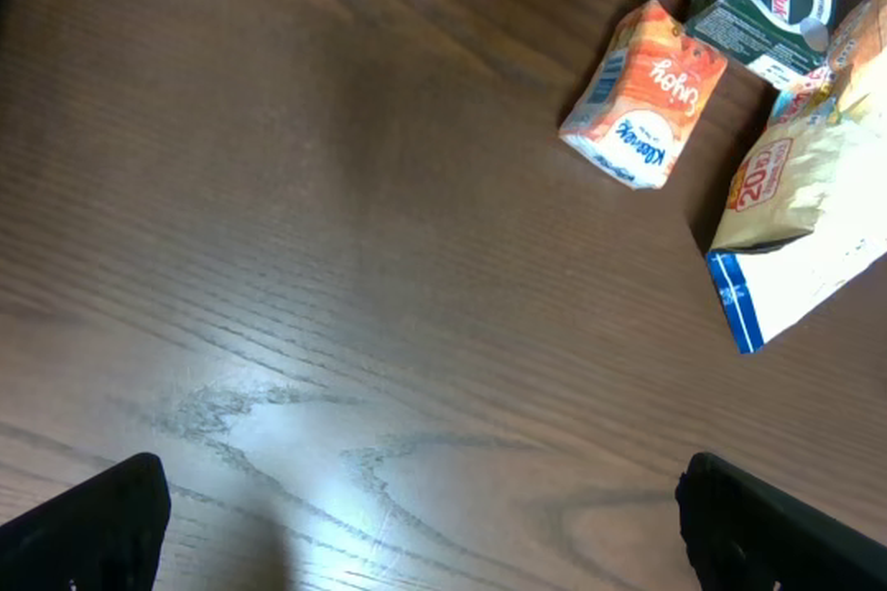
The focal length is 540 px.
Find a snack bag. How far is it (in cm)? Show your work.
Position in the image: (629, 124)
Edge pixels: (599, 69), (694, 122)
Size in the image = √((694 − 599)² + (122 − 69)²) = 109 px
Real size ≈ 5.2 cm
Distance from the camera = focal length × real size ÷ size in the image = 540 × 5.2 ÷ 109 = 25.8 cm
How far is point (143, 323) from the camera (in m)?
0.262
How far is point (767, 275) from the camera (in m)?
0.273
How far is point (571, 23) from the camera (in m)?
0.271
